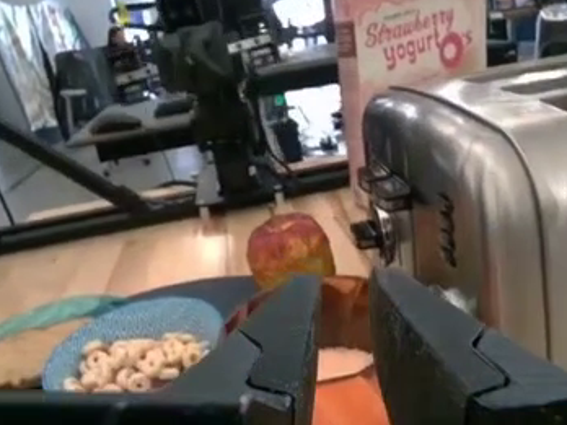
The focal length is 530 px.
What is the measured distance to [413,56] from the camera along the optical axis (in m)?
0.620

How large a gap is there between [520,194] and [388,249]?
0.186 m

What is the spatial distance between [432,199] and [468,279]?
53 mm

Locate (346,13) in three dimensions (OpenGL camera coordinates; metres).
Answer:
(0.071, 0.223, -0.581)

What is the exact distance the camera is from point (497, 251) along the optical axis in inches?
9.45

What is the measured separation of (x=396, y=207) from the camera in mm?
327

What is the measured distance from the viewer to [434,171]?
0.288 metres

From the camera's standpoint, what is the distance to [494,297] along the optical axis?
246 millimetres

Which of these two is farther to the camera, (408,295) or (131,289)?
(131,289)

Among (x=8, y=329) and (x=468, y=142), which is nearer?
(x=468, y=142)

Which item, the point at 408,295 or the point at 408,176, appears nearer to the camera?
the point at 408,295

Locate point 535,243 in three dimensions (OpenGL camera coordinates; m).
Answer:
(0.114, -0.014, -0.235)

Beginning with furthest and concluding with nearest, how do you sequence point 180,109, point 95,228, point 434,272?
1. point 180,109
2. point 95,228
3. point 434,272

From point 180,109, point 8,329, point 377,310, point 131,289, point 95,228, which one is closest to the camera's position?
point 377,310

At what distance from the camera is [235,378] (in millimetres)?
62

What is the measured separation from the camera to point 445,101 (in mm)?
317

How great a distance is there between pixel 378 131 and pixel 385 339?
0.318 metres

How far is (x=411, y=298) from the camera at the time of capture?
8.7 centimetres

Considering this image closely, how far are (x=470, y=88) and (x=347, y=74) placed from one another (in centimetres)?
29.8

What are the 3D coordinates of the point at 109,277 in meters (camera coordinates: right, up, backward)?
(-0.198, -0.074, -0.611)

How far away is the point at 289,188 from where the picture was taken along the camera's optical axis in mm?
761

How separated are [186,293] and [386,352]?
1.514ft

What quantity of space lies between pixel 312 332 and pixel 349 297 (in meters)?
0.208
